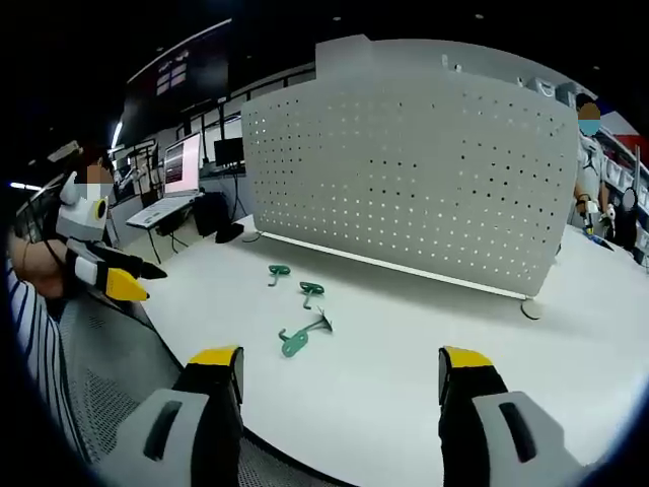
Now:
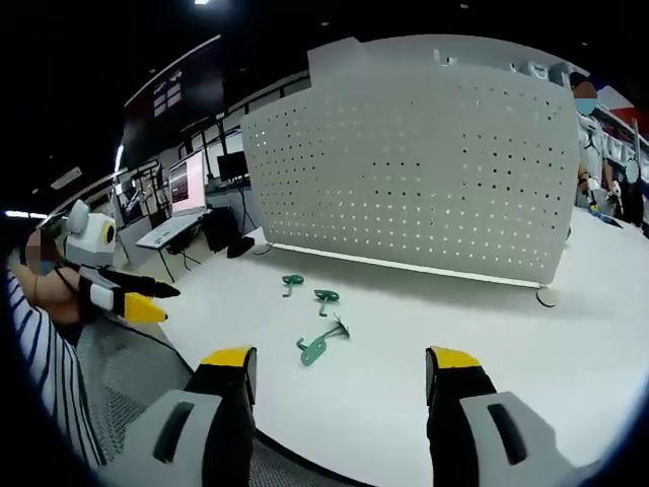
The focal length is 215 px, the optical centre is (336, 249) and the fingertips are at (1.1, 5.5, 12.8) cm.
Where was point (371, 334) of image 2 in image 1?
[356, 331]
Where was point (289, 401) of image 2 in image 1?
[269, 392]
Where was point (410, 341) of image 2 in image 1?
[396, 342]
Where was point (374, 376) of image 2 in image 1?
[356, 373]
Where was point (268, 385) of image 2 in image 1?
[251, 376]
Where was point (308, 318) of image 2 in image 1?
[292, 309]
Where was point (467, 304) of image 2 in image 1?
[452, 310]
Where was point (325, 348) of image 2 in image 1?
[306, 340]
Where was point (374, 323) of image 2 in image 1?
[358, 319]
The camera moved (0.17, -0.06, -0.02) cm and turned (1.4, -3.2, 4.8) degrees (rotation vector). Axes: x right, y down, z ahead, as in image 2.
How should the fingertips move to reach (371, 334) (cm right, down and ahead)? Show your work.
Match in image 1: (356, 331)
Lens distortion: small
Corrected for the turn = (356, 331) rotated by (-1.4, 3.2, -4.8) degrees = (376, 335)
Shift in x = 376 - 371 = 5 px, too small to triangulate
Depth ≈ 28.7 cm
Right of the camera ≈ 5.0 cm
Down from the camera ≈ 12.2 cm
Offset = (right, down, depth) - fingertips = (5.0, 12.2, 28.7) - (1.1, 5.5, 12.8) = (3.9, 6.7, 15.9) cm
Between the fingers? no
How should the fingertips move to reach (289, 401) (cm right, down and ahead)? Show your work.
Match in image 1: (269, 392)
Lens distortion: too large to triangulate
Depth ≈ 20.5 cm
Right of the camera ≈ -5.6 cm
Down from the camera ≈ 18.2 cm
Offset = (right, down, depth) - fingertips = (-5.6, 18.2, 20.5) - (1.1, 5.5, 12.8) = (-6.7, 12.7, 7.7) cm
Between the fingers? no
